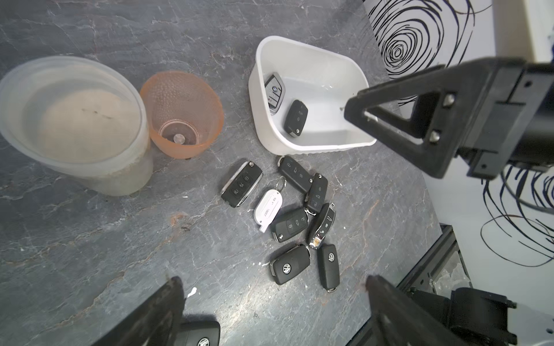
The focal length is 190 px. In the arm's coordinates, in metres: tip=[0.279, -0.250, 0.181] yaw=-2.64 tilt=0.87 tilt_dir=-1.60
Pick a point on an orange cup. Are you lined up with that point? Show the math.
Orange cup: pixel (181, 101)
Spot straight below the gripper: (202, 250)
Gap right in the picture: about -0.044 m
Gap up in the picture: about 0.160 m
Picture right, in the arm's axes = (cos(yaw), sin(yaw)) = (cos(-2.64), sin(-2.64)) = (-0.877, -0.481)
Picture up, in the arm's axes = (-sin(yaw), cos(yaw)) = (0.481, -0.877)
Move = gap right * picture right + gap up * picture up = -0.044 * (-0.877, -0.481) + 0.160 * (0.481, -0.877) = (0.116, -0.119) m
Goal = tip + move = (0.279, -0.250) + (0.116, -0.119) = (0.395, -0.369) m
Length of the move = sqrt(0.116^2 + (-0.119)^2) = 0.166 m
Lined up (within 0.02 m)? 0.166 >= 0.02, so no
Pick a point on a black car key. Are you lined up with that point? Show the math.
Black car key: pixel (287, 265)
Spot straight below the gripper: (202, 250)
Gap right in the picture: about 0.114 m
Gap up in the picture: about -0.024 m
Picture right, in the arm's axes = (cos(yaw), sin(yaw)) = (cos(-2.64), sin(-2.64)) = (-0.877, -0.481)
Picture up, in the arm's axes = (-sin(yaw), cos(yaw)) = (0.481, -0.877)
Move = gap right * picture right + gap up * picture up = 0.114 * (-0.877, -0.481) + (-0.024) * (0.481, -0.877) = (-0.112, -0.034) m
Goal = tip + move = (0.279, -0.250) + (-0.112, -0.034) = (0.167, -0.284) m
Length of the move = sqrt((-0.112)^2 + (-0.034)^2) = 0.117 m
Lined up (within 0.02 m)? 0.117 >= 0.02, so no
